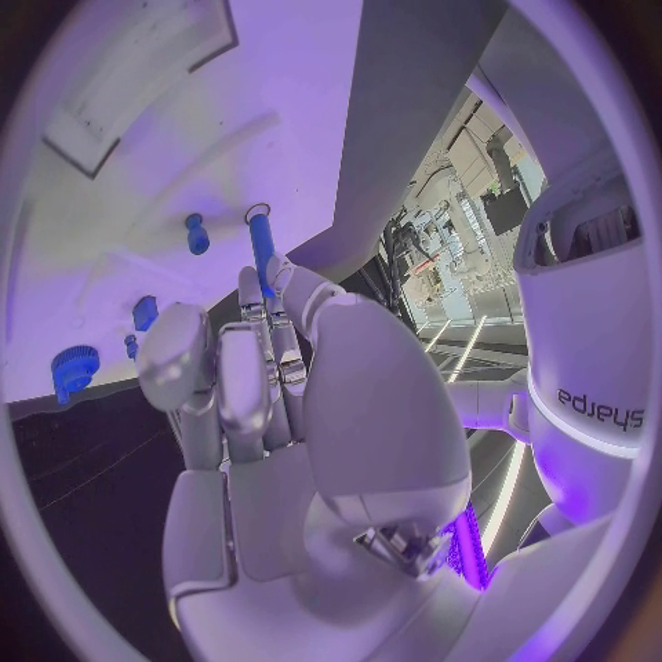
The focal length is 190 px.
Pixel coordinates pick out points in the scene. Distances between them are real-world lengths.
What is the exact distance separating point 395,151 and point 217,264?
0.21 meters

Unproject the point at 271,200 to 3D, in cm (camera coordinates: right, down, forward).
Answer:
(-4.4, -8.6, 13.6)

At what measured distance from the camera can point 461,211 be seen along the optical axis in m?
2.02

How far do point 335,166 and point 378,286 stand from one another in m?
0.63

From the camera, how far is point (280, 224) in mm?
174

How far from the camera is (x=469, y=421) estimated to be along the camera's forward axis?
1.115 feet

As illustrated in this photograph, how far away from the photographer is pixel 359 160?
0.504 feet

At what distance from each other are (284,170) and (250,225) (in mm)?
43

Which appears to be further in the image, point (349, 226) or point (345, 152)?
point (349, 226)

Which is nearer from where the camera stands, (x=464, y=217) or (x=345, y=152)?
(x=345, y=152)

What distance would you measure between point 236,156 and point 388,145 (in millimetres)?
152

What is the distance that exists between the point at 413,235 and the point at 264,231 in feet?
10.53

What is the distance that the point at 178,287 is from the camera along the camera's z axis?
0.476ft

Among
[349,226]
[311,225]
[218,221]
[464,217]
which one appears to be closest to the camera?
[218,221]

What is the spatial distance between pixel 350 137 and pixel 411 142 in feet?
0.32

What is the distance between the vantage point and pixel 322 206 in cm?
19.2

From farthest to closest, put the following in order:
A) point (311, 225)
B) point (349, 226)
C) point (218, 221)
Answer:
point (349, 226)
point (311, 225)
point (218, 221)

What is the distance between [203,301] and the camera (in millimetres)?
203

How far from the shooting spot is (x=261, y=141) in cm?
8.6

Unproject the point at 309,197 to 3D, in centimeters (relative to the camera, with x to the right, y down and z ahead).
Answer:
(-1.5, -10.4, 16.6)

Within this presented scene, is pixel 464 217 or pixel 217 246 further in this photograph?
pixel 464 217

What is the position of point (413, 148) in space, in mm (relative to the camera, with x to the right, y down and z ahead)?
(107, -176, 169)

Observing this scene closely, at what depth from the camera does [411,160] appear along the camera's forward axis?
0.19 m
